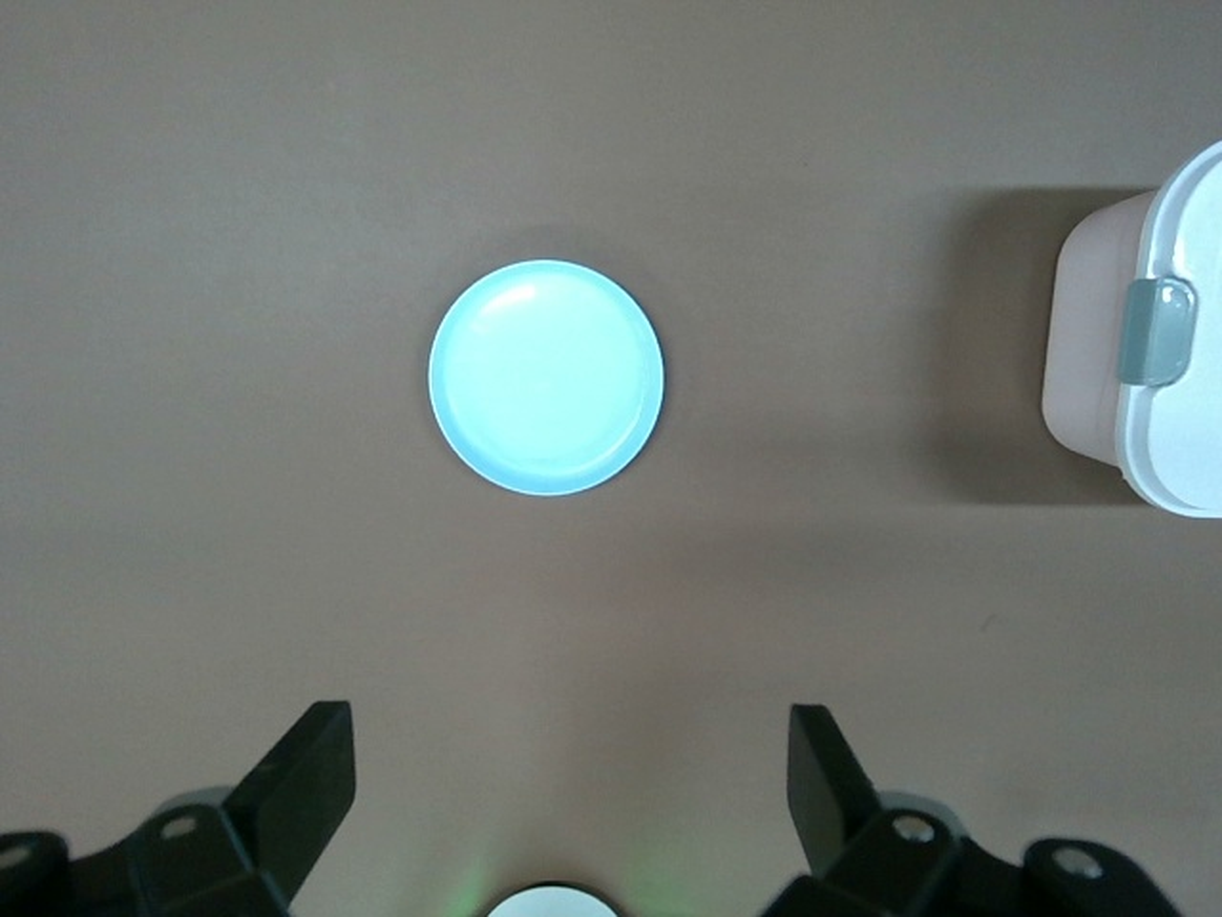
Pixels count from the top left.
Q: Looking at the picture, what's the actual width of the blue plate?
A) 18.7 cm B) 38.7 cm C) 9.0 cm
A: A
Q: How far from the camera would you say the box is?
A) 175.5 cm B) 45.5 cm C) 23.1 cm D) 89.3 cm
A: B
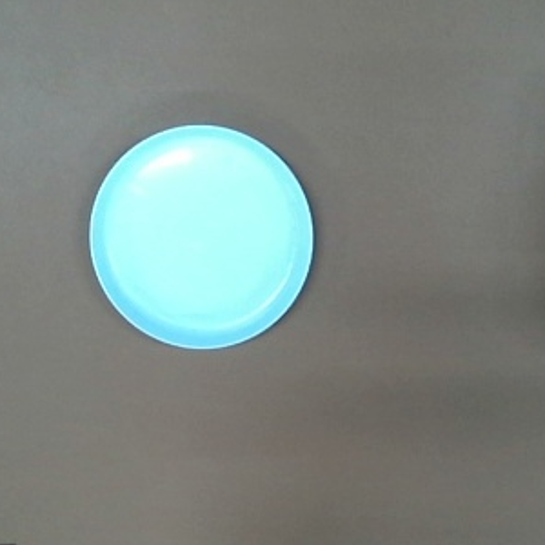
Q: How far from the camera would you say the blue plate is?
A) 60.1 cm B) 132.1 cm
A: A
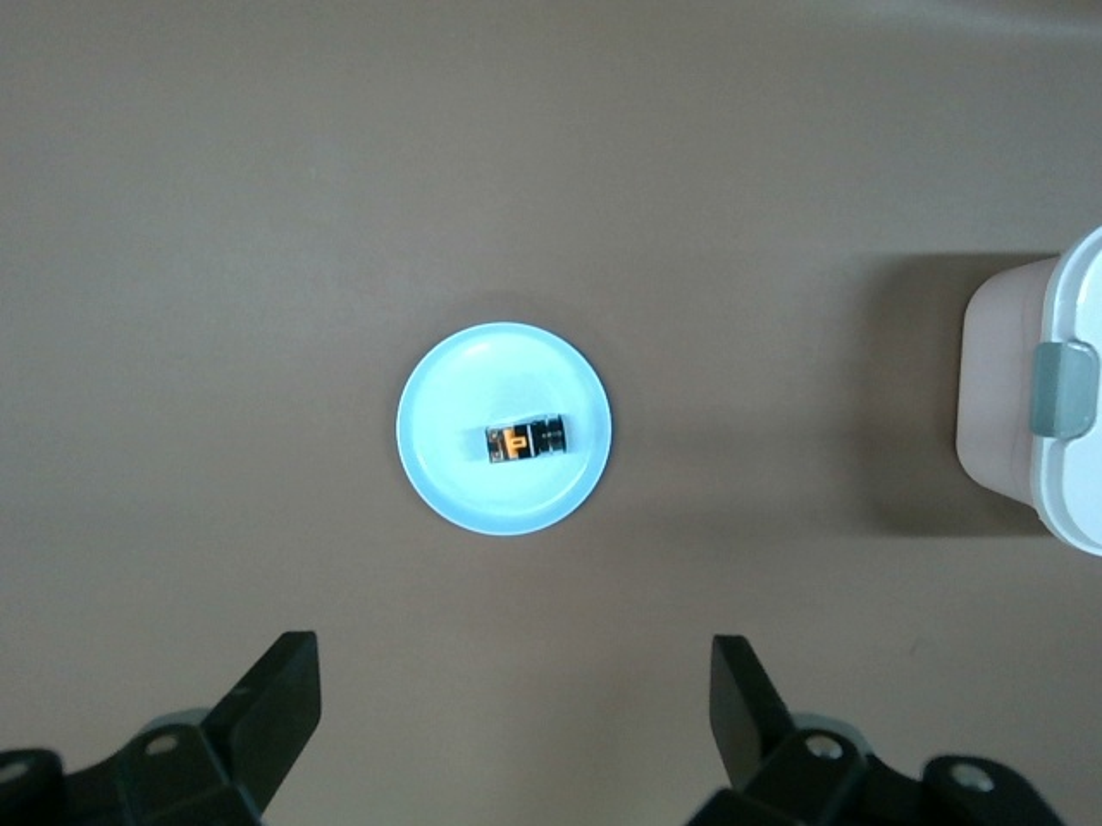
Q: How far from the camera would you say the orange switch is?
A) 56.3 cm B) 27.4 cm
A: A
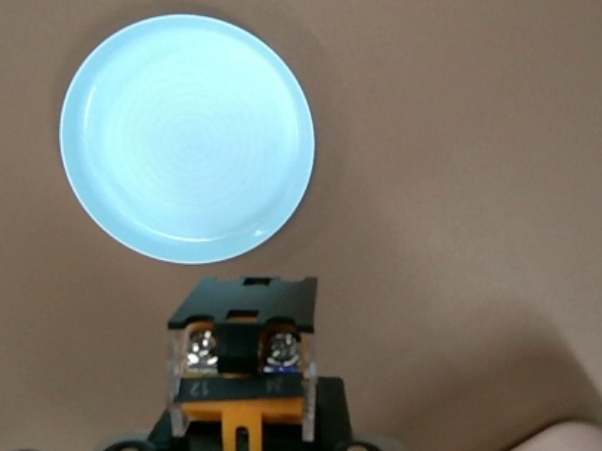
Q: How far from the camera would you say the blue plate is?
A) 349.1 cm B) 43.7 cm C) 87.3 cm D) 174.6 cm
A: B
